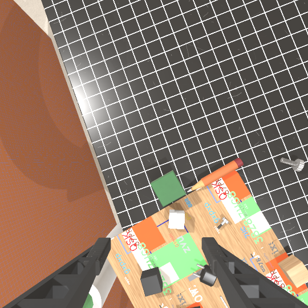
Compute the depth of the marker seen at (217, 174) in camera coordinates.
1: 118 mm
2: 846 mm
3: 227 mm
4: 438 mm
4: 438 mm
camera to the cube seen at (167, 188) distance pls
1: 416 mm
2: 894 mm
1: 416 mm
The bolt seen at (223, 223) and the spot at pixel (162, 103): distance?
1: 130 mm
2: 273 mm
2: 273 mm
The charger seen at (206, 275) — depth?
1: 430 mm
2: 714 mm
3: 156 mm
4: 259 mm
1: 430 mm
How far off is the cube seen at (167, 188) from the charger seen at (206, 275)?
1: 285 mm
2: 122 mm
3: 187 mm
3: 187 mm
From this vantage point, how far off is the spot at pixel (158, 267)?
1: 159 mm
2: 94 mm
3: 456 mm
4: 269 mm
3: 456 mm
